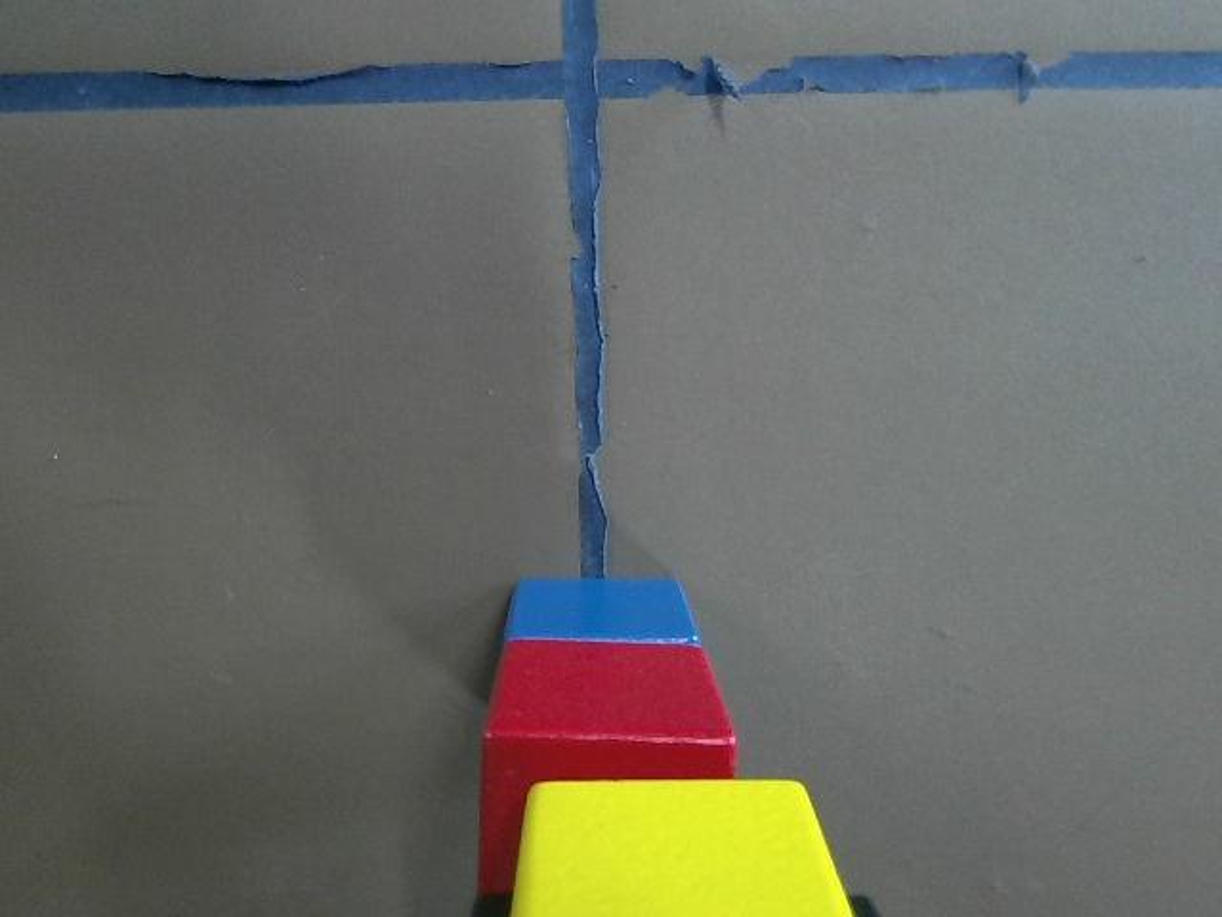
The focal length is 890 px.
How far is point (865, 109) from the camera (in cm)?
24.9
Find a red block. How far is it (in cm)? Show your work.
Pixel: (606, 711)
Opposite edges: (484, 765), (734, 772)
Size in pixels = sqrt((734 - 484)^2 + (772 - 765)^2) = 250 px
Real size: about 5.1 cm
Distance from the camera = focal length * real size / size in pixels = 890 * 5.1 / 250 = 18.2 cm
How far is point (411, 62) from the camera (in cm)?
24.1
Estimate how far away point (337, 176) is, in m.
0.246
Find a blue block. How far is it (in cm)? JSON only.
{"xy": [598, 606], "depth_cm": 24.5}
